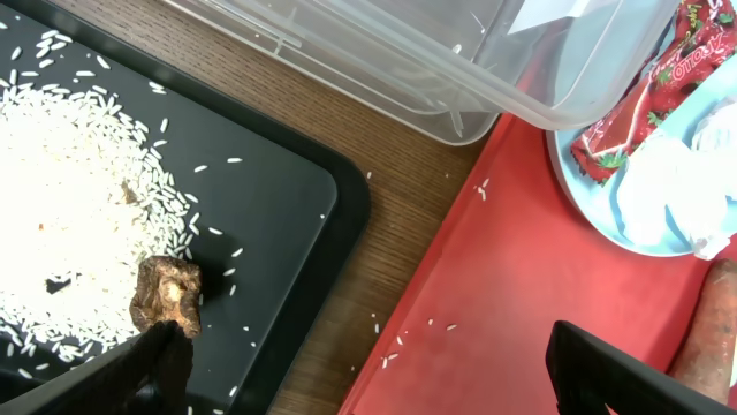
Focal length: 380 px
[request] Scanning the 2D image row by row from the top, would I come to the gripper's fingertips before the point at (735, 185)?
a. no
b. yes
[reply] a.
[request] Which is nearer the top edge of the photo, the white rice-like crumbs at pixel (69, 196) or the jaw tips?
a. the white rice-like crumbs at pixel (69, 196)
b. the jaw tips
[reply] a.
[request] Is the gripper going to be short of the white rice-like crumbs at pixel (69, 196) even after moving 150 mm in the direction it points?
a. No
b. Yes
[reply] a.
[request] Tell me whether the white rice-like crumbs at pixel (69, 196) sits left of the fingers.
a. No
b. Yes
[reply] b.
